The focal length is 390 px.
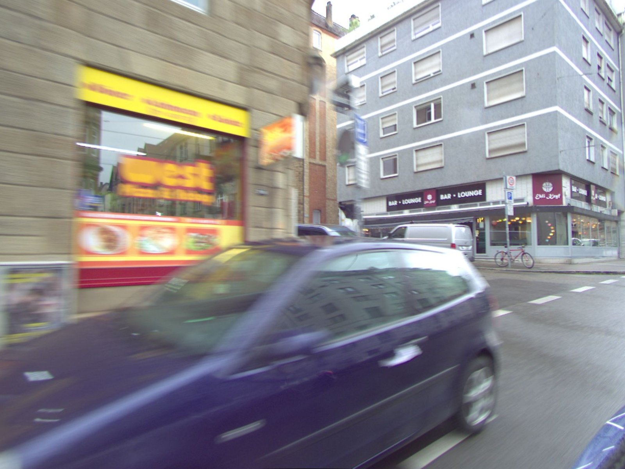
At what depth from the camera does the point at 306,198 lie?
33938 millimetres

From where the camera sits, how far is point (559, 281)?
1251 centimetres

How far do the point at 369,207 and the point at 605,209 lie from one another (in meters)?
14.1

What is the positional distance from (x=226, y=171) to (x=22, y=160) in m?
3.30

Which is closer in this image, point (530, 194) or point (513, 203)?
point (513, 203)

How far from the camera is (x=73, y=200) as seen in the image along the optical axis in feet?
17.2

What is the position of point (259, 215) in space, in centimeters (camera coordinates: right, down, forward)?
(-99, -35, 719)

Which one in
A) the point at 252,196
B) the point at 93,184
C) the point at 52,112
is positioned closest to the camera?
the point at 52,112

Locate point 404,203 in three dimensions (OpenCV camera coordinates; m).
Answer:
(5.95, -1.95, 25.26)

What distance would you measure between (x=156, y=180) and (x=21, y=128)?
1.85 m

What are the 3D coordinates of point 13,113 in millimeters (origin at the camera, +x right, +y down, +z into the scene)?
(-3782, -1479, 4845)

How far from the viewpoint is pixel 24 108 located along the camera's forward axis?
4.93 metres

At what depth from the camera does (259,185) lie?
285 inches

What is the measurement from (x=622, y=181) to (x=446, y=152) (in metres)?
12.7

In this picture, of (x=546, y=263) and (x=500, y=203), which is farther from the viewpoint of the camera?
(x=500, y=203)

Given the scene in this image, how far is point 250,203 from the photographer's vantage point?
718cm

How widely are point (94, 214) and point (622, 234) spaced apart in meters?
30.0

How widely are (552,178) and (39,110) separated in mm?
21065

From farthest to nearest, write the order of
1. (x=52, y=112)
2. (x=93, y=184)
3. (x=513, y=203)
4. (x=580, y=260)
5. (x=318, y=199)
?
(x=318, y=199) → (x=580, y=260) → (x=513, y=203) → (x=93, y=184) → (x=52, y=112)

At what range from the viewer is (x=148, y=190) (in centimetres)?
615

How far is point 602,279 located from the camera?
1292cm

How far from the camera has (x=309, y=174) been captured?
34187mm

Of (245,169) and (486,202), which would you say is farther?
(486,202)
